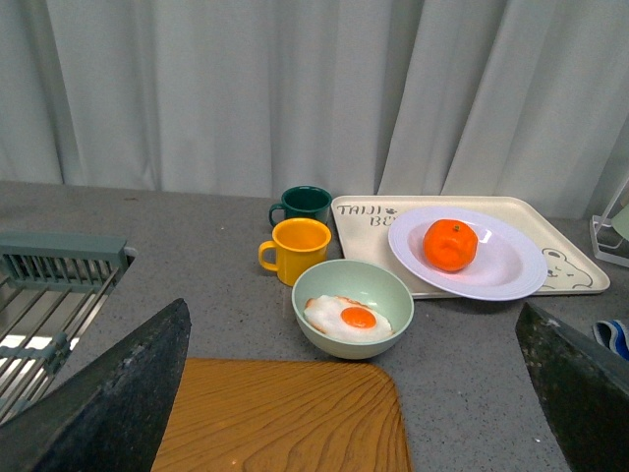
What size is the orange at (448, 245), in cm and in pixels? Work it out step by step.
Actual span: about 7.3 cm
Opposite edges: (423, 245), (477, 245)
Span in the image = 477 - 423 = 54 px
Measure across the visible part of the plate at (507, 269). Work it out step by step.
Actual span: about 22.5 cm
Opposite edges: (388, 233), (546, 273)
Span in the image = sqrt((546 - 388)^2 + (273 - 233)^2) = 163 px
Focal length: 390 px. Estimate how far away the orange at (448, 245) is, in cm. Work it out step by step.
Distance from the camera = focal length * actual span / span in the image = 390 * 7.3 / 54 = 52.7 cm
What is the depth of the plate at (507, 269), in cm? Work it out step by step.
Distance from the camera = focal length * actual span / span in the image = 390 * 22.5 / 163 = 53.8 cm
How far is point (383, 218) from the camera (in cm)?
67.8
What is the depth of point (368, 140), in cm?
66.2
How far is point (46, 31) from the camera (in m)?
0.603
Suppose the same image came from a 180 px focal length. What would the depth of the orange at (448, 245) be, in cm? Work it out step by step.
Distance from the camera = focal length * actual span / span in the image = 180 * 7.3 / 54 = 24.3 cm
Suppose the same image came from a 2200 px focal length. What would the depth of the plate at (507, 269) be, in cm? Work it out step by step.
Distance from the camera = focal length * actual span / span in the image = 2200 * 22.5 / 163 = 303.7 cm
